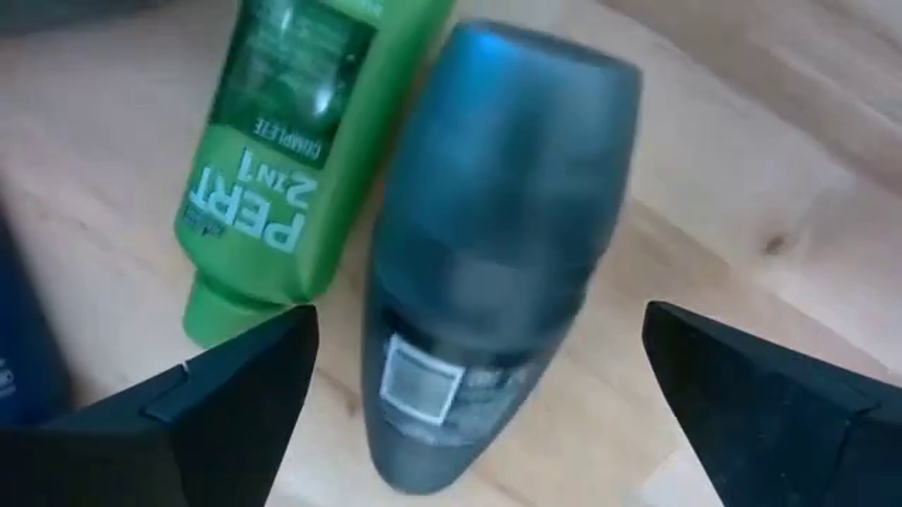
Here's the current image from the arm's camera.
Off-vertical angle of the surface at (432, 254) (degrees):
71
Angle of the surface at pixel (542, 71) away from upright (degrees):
78
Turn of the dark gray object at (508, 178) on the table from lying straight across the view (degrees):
75
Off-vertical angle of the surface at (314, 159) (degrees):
79
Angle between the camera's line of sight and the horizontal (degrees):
72
